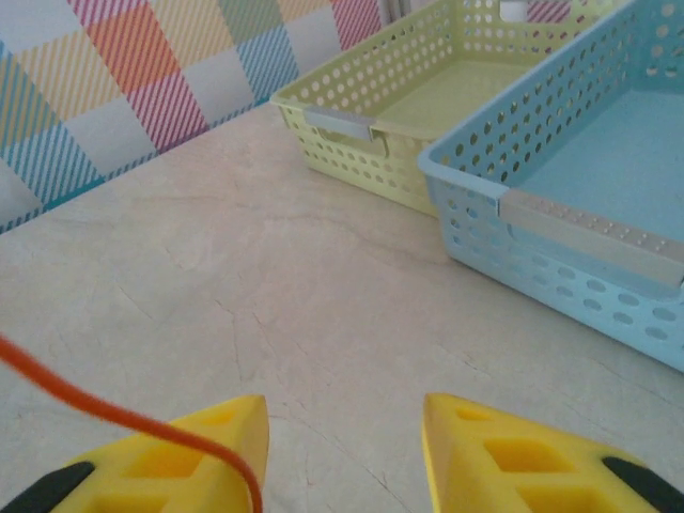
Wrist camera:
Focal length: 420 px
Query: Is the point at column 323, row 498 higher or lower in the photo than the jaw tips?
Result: lower
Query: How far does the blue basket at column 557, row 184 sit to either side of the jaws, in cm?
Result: right 16.7 centimetres
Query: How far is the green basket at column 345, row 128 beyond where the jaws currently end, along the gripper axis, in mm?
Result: 262 millimetres
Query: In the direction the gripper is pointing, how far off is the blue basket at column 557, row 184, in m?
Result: 0.246 metres
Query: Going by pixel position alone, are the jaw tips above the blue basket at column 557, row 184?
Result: no
